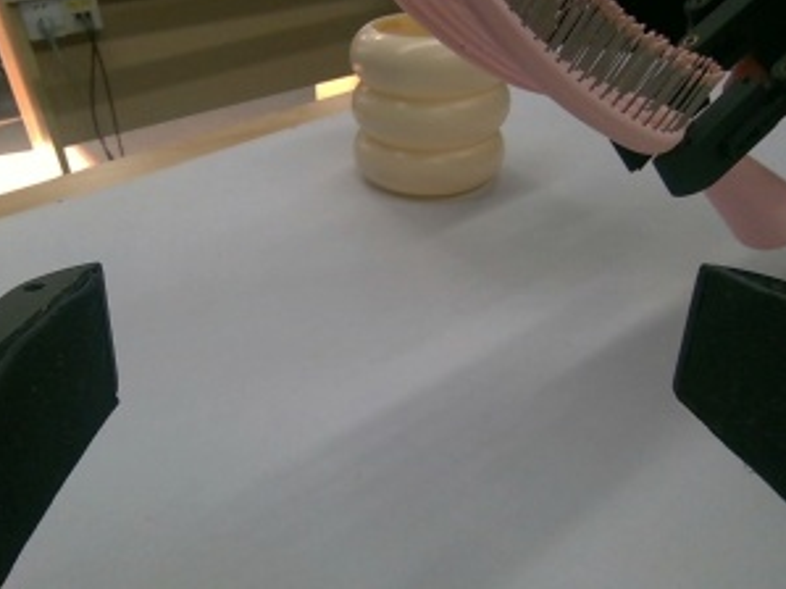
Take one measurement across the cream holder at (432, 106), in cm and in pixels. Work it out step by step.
Real span ≈ 9.7 cm
Opposite edges: (353, 105), (508, 105)
Span in pixels = 508 − 353 = 155 px
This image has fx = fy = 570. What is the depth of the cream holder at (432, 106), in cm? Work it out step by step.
Distance from the camera = focal length × real span / span in pixels = 570 × 9.7 / 155 = 35.7 cm
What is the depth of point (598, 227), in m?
0.341
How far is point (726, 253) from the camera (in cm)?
31.0
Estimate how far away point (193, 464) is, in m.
0.220
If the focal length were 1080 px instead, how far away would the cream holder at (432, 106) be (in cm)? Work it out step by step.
Distance from the camera = focal length × real span / span in pixels = 1080 × 9.7 / 155 = 67.6 cm
